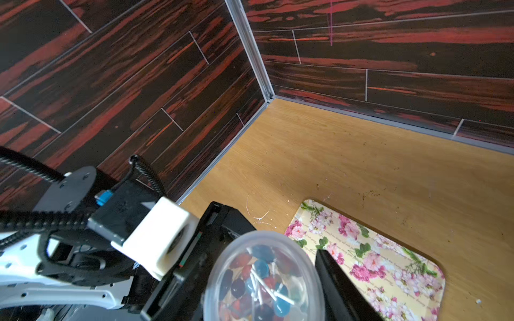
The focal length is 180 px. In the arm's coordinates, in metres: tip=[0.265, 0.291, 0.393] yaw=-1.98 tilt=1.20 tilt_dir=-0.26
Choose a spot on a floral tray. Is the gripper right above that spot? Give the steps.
Floral tray: at (397, 279)
Where the gripper would land: (329, 309)
Error right in the image ~ 0.136 m
Error up in the image ~ 0.041 m
Image right, in the arm's axes = (cos(yaw), sin(yaw)) = (cos(-1.98), sin(-1.98)) = (-0.398, -0.917)
Image up, in the arm's axes = (-sin(yaw), cos(yaw)) = (0.917, -0.398)
Move = error right * image right + error up * image up = 0.136 * (-0.398, -0.917) + 0.041 * (0.917, -0.398) = (-0.017, -0.141) m
Target = tip + move = (0.265, 0.291) + (-0.017, -0.141) = (0.248, 0.150) m
Length of the move = sqrt((-0.017)**2 + (-0.141)**2) = 0.142 m
Lined up (within 0.02 m)? 0.142 >= 0.02, so no
